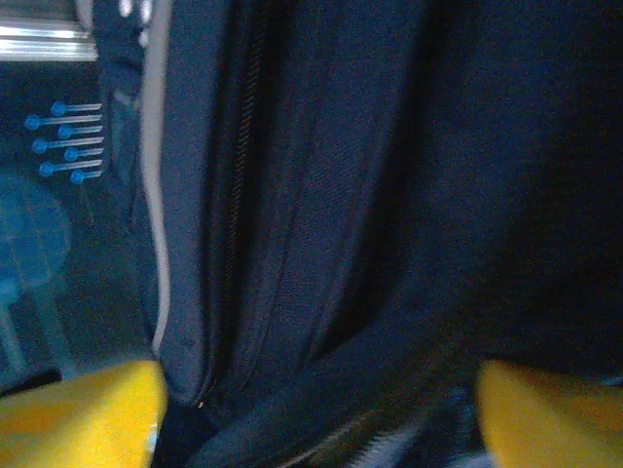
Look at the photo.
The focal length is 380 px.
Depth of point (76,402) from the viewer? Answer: Roughly 0.071 m.
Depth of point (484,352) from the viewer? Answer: Roughly 0.090 m.
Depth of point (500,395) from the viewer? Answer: Roughly 0.081 m.
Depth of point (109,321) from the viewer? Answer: Roughly 0.631 m.
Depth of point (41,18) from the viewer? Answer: Roughly 0.556 m.
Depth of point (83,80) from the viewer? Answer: Roughly 0.618 m.
